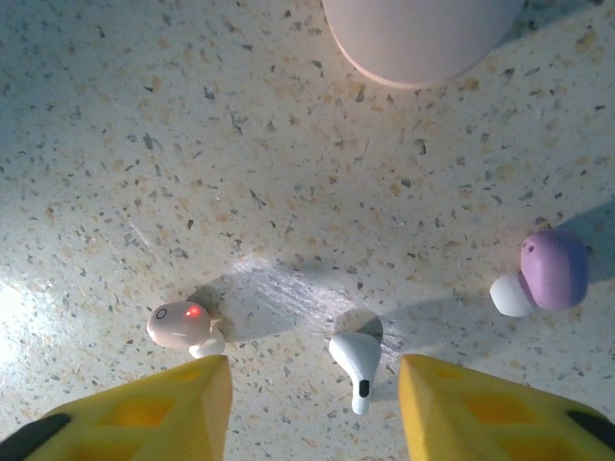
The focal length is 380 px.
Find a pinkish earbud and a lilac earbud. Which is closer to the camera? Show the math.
Pinkish earbud: pixel (178, 326), depth ~ 12.4 cm
Lilac earbud: pixel (552, 282), depth ~ 9.4 cm
Comparison: 9.4 < 12.4
Answer: lilac earbud
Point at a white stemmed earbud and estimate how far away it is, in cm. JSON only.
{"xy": [356, 351], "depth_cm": 12.3}
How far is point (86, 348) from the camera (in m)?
0.155
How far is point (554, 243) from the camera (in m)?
0.093
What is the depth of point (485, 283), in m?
0.111
